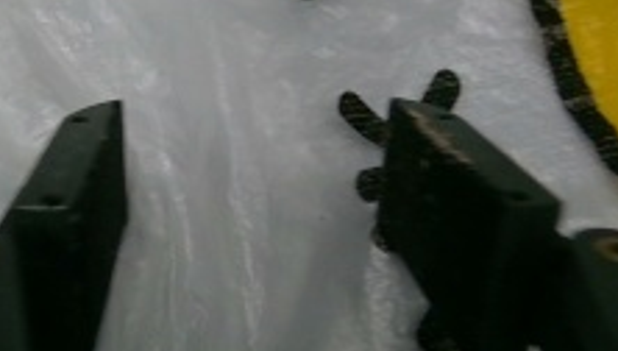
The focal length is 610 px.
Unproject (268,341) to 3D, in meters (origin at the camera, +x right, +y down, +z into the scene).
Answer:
(-0.007, 0.028, 0.103)

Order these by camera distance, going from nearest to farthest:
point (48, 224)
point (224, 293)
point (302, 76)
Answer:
point (48, 224)
point (224, 293)
point (302, 76)

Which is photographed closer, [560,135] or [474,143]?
[474,143]

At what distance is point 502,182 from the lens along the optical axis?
0.07 meters

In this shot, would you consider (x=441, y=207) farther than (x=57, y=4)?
No

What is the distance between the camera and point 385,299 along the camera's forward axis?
10.3 centimetres

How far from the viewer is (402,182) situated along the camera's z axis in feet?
0.30

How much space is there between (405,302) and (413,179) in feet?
0.08

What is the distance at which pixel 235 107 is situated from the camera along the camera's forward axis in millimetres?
119

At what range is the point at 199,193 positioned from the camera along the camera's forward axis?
109 mm

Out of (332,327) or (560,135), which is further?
(560,135)

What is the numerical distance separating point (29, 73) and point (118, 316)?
0.187 feet

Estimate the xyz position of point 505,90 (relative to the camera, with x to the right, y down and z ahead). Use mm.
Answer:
(39, -17, 130)

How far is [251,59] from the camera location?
12.5cm

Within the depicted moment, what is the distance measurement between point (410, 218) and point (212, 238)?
0.04 meters

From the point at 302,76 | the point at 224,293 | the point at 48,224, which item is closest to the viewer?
the point at 48,224

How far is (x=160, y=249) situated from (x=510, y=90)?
78mm

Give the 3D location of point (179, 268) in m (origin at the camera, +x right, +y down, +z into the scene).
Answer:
(-0.021, 0.015, 0.099)

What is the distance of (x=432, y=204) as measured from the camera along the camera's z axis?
0.08 metres

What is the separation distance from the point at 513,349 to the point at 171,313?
0.166 feet

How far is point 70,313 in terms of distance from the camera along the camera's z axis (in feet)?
0.23

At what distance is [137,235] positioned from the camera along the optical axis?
0.10 meters
